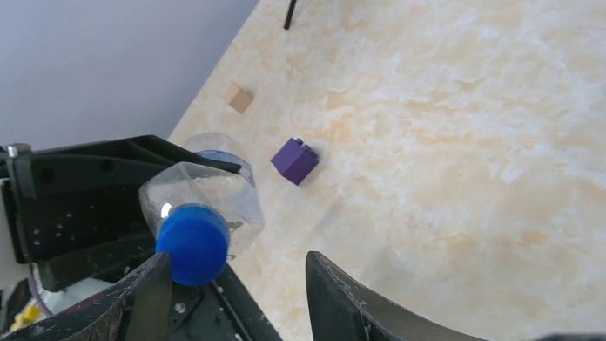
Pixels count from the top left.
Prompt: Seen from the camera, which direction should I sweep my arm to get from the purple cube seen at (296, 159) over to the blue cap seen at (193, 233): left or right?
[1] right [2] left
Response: 2

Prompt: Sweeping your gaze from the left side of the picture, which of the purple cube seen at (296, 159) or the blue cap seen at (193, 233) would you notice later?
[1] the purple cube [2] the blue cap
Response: 1

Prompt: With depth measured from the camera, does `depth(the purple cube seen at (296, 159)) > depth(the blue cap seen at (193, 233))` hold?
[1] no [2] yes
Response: 2

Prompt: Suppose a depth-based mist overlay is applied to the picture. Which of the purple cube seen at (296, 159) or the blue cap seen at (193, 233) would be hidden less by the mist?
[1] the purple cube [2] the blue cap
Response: 2

